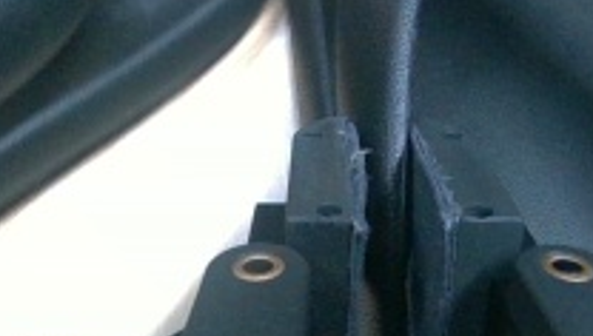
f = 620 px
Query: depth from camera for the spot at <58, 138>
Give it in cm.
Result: 14.8
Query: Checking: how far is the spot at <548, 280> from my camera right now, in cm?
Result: 6.9
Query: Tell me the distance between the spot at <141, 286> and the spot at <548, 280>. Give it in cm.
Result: 9.8
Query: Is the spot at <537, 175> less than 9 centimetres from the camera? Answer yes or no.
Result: No
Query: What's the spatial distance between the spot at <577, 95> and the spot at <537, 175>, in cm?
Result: 3.0
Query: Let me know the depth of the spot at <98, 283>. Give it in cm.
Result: 14.2
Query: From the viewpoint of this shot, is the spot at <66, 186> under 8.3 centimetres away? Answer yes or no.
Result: No
